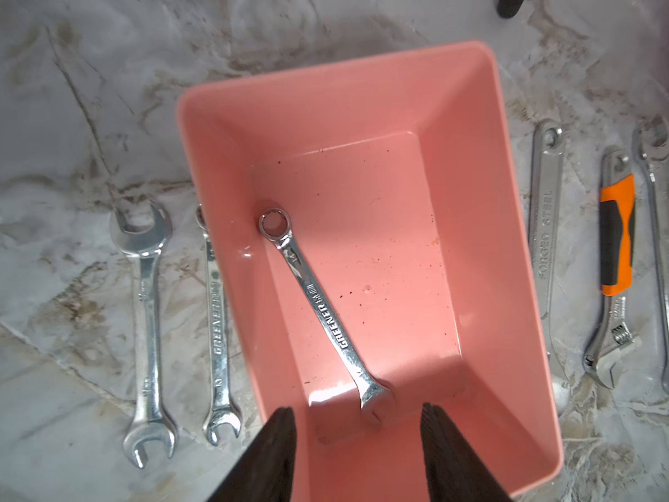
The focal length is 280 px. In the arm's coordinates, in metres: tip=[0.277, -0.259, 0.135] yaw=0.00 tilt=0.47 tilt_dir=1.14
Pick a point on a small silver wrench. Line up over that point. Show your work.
Small silver wrench: pixel (550, 138)
Spot straight below the gripper: (328, 326)
Offset right in the picture ≈ 0.191 m
Offset up in the picture ≈ 0.143 m
Picture right, in the arm's axes = (cos(yaw), sin(yaw)) = (cos(0.00), sin(0.00)) = (1.000, 0.000)
Picture up, in the arm's axes = (-sin(yaw), cos(yaw)) = (0.000, 1.000)
Move = offset right × picture right + offset up × picture up = 0.191 × (1.000, 0.000) + 0.143 × (0.000, 1.000) = (0.191, 0.143) m
Target = tip + move = (0.277, -0.259) + (0.191, 0.143) = (0.468, -0.116) m
Length of the move = √(0.191² + 0.143²) = 0.239 m
Lined up already (within 0.02 m)? 0.239 ≥ 0.02, so no
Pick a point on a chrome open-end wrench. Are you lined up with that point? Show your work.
Chrome open-end wrench: pixel (374, 394)
Spot straight below the gripper: (328, 326)
Offset right in the picture ≈ 0.036 m
Offset up in the picture ≈ -0.053 m
Picture right, in the arm's axes = (cos(yaw), sin(yaw)) = (cos(0.00), sin(0.00)) = (1.000, 0.000)
Picture up, in the arm's axes = (-sin(yaw), cos(yaw)) = (0.000, 1.000)
Move = offset right × picture right + offset up × picture up = 0.036 × (1.000, 0.000) + (-0.053) × (0.000, 1.000) = (0.036, -0.053) m
Target = tip + move = (0.277, -0.259) + (0.036, -0.053) = (0.313, -0.312) m
Length of the move = √(0.036² + (-0.053)²) = 0.064 m
Lined up (within 0.02 m)? 0.064 ≥ 0.02, so no
